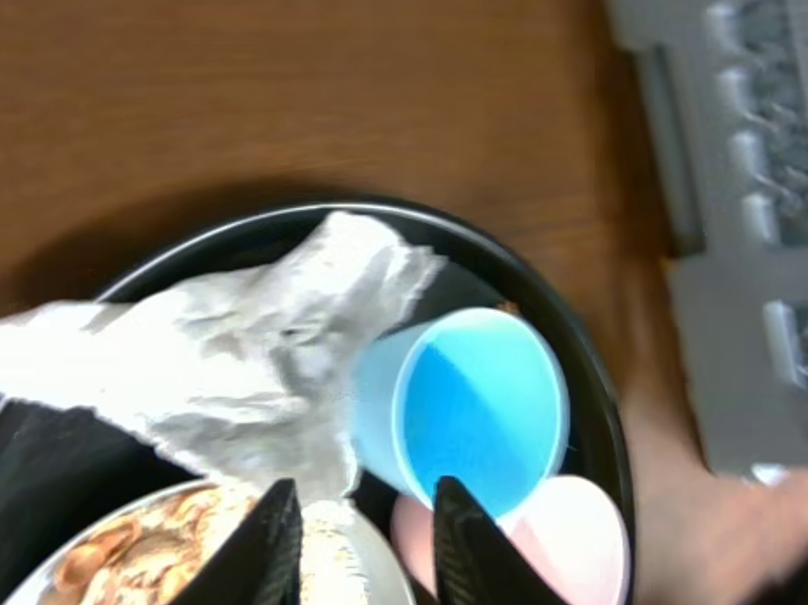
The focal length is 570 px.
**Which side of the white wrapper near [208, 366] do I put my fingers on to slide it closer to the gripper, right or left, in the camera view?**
left

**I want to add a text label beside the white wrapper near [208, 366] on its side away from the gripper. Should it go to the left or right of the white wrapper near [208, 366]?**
left

